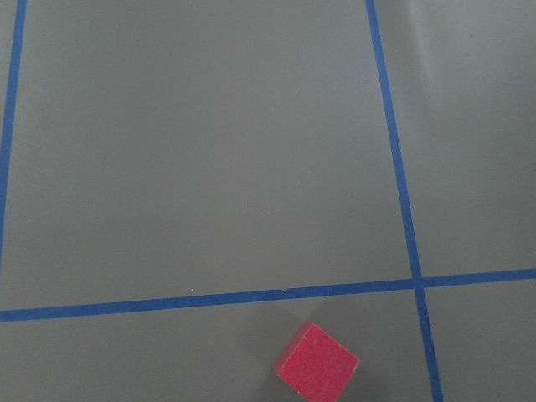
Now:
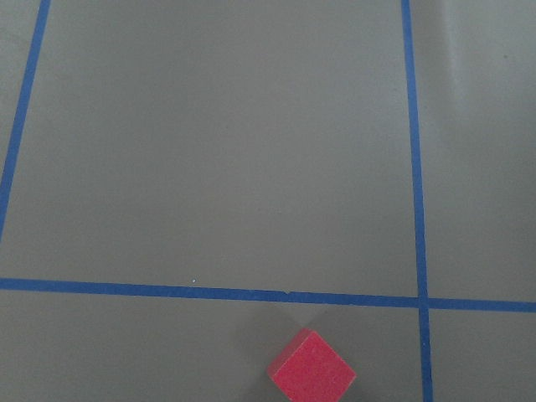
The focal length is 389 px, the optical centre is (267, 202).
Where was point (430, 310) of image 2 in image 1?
[425, 289]
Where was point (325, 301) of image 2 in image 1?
[323, 294]
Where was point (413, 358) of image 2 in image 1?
[414, 338]
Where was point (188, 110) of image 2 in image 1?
[168, 125]
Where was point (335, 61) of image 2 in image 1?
[306, 60]
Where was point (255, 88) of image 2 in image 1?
[230, 95]
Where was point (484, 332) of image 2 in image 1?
[480, 304]
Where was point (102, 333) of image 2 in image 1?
[110, 351]
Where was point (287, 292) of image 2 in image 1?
[285, 289]
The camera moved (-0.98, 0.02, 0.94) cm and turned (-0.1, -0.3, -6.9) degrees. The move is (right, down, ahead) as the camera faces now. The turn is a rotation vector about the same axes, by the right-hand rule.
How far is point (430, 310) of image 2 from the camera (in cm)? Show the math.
In image 1: (425, 289)
Lens distortion: small
Without the rotation = (425, 289) rotated by (0.1, 0.3, 6.9) degrees = (416, 307)
Disparity in x = 416 − 430 = -14 px
Pixels from centre = 416 − 267 = 149 px
Depth = (focal length × move right − pixels from centre × move ahead) / disparity = (389 × (-0.98) − 149 × 0.94) / (-14) = (-381.22 − 140.06) / (-14) = -521.28 / (-14) = 37.2 cm
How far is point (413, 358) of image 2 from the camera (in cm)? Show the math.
In image 1: (414, 338)
Lens distortion: small
Without the rotation = (414, 338) rotated by (0.1, 0.3, 6.9) degrees = (399, 354)
Disparity in x = 399 − 413 = -14 px
Pixels from centre = 399 − 267 = 132 px
Depth = (focal length × move right − pixels from centre × move ahead) / disparity = (389 × (-0.98) − 132 × 0.94) / (-14) = (-381.22 − 124.08) / (-14) = -505.3 / (-14) = 36.1 cm
